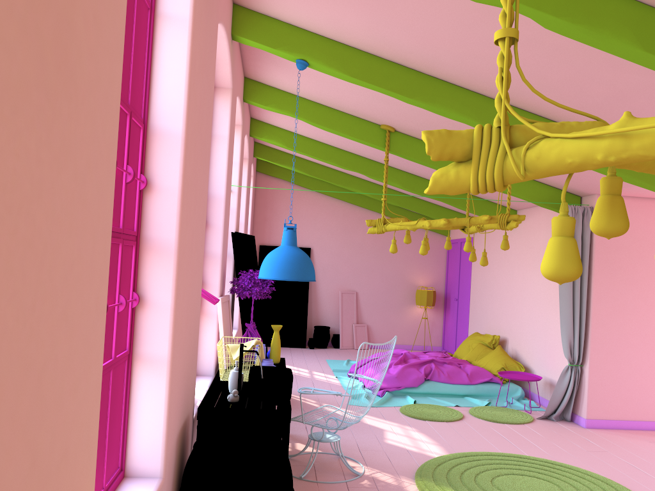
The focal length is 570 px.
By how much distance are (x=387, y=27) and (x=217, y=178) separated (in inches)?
84.0

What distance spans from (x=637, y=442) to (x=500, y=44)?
6.51 metres

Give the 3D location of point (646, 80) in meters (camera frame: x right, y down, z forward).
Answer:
(2.29, -1.24, 4.08)

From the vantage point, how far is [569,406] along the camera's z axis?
23.9ft

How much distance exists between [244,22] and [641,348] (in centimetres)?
610

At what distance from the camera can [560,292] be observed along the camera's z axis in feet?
23.7

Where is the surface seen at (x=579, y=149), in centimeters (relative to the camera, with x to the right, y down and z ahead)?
(60, -25, 136)

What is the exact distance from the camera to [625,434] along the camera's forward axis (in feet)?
22.6

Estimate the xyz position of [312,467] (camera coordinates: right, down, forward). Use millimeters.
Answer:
(-136, 1959, 5150)

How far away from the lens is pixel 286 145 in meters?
9.10

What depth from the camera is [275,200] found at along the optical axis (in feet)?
41.8

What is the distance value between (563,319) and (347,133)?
11.9 feet

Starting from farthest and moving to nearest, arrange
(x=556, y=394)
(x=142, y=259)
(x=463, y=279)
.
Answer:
(x=463, y=279), (x=556, y=394), (x=142, y=259)

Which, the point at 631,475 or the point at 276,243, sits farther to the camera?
the point at 276,243

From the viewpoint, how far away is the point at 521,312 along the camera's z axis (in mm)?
9061

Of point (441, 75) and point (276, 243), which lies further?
point (276, 243)

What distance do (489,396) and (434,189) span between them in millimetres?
7448

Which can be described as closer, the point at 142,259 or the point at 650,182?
the point at 142,259

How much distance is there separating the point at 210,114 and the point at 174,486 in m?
2.40

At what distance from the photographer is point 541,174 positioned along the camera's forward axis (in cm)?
147

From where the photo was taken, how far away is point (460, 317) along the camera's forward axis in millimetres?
12004

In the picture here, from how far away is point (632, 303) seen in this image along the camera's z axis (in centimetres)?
716

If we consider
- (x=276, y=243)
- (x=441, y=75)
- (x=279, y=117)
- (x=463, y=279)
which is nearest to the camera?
(x=441, y=75)
